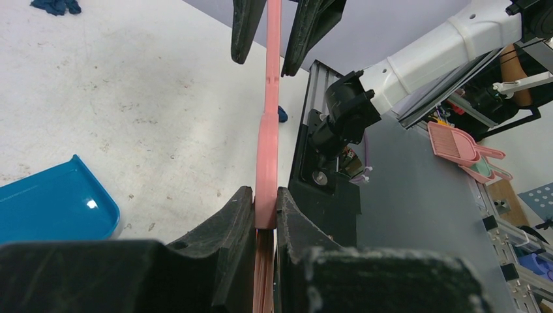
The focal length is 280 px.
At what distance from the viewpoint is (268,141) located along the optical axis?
140 mm

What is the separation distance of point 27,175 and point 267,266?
1.031 ft

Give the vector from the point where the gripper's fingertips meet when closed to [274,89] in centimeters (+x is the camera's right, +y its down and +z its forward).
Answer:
(0.5, -5.8, 1.6)

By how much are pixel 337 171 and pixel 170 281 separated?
50.4cm

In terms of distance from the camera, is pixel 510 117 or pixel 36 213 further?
pixel 510 117

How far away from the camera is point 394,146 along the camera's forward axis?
2.239 feet

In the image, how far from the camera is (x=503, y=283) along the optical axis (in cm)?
57.0

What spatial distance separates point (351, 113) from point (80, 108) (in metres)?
0.38

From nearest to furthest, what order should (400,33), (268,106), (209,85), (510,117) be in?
(268,106)
(209,85)
(400,33)
(510,117)

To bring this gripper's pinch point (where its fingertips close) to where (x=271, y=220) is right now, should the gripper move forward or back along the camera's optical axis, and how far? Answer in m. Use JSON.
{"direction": "back", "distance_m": 0.026}

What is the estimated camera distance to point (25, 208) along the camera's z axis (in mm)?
276

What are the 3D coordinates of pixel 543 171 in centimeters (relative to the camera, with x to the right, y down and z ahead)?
(162.2, 6.7, 168.6)

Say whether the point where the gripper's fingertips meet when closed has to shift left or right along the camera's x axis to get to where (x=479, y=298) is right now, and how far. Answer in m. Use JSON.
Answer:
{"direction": "right", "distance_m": 0.028}

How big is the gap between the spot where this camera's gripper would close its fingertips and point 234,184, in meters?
0.27

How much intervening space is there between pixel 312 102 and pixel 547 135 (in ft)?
6.15

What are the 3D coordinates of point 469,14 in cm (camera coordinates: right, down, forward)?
(25.4, -19.1, 36.4)

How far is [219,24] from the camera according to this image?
2.089 ft

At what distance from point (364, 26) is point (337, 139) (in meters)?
0.33

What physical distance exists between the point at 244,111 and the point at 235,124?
0.135 feet

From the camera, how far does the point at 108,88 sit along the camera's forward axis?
1.326ft

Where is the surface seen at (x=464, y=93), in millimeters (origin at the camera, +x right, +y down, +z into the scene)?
(839, -294, 1236)

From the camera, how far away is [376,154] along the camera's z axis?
2.052 feet

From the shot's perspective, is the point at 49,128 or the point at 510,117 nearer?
the point at 49,128

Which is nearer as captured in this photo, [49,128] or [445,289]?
[445,289]

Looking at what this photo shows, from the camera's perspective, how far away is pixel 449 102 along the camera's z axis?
1.21 metres

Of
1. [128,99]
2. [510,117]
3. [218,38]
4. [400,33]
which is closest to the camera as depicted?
[128,99]

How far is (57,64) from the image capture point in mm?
388
